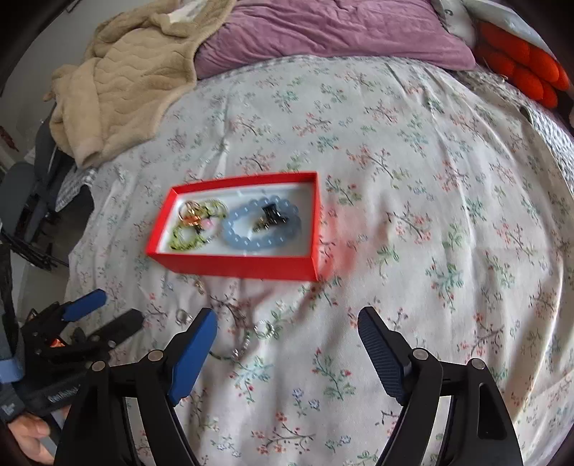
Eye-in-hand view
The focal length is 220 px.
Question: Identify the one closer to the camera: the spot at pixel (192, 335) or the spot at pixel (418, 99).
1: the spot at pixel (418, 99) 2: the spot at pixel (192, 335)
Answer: 2: the spot at pixel (192, 335)

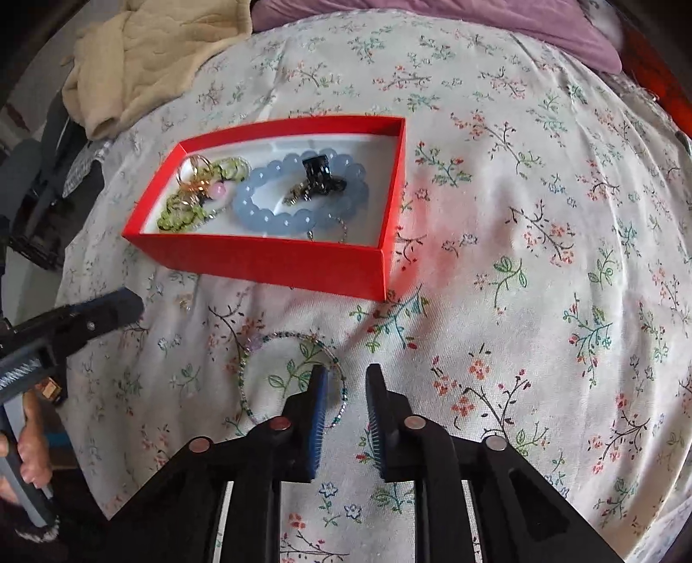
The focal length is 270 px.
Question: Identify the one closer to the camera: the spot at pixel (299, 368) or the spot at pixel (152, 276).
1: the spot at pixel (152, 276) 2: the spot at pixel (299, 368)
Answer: 2: the spot at pixel (299, 368)

